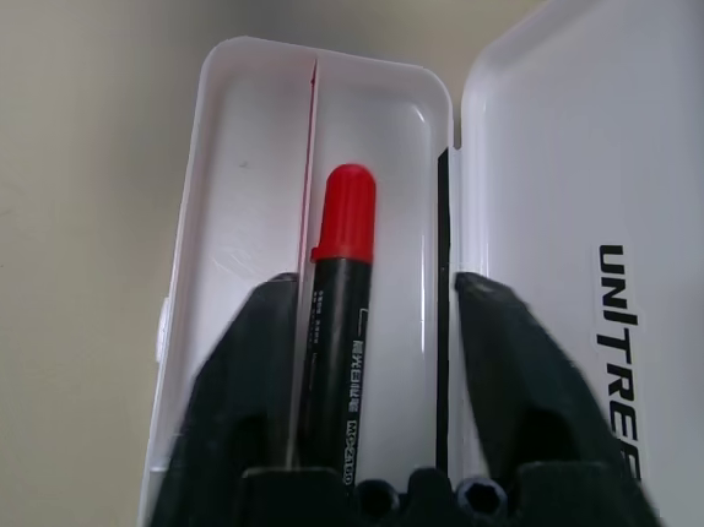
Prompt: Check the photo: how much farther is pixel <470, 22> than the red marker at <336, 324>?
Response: Estimated 0.061m.

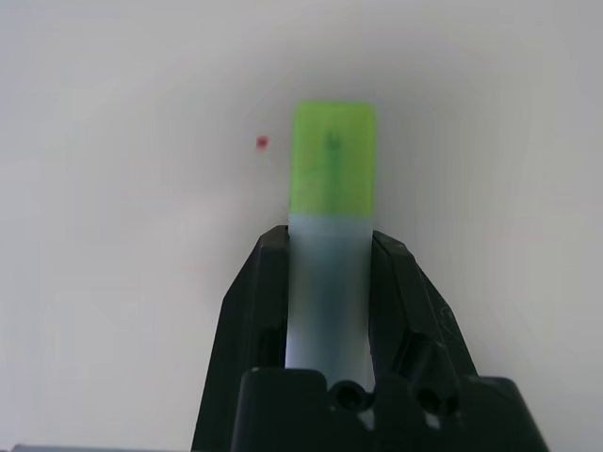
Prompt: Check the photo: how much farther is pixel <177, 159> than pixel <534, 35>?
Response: Estimated 0.033m.

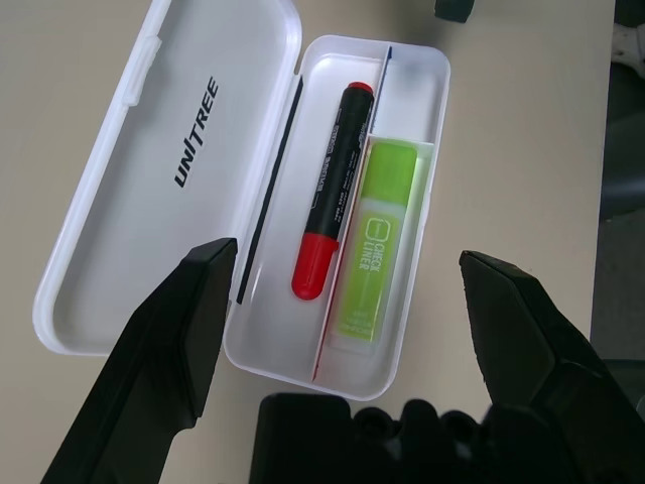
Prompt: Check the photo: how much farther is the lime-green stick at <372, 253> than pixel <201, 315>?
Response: Estimated 0.106m.

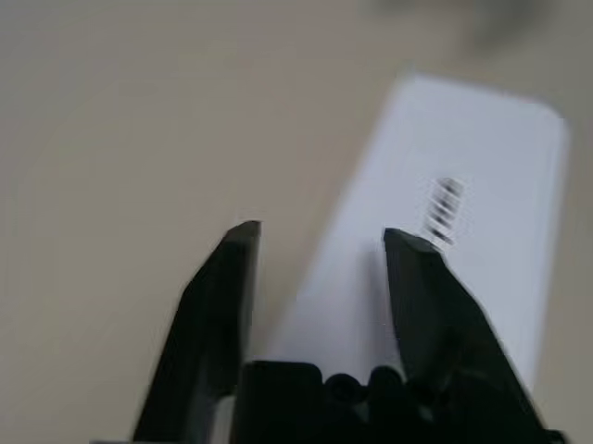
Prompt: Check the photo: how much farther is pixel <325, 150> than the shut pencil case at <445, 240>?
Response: Estimated 0.031m.

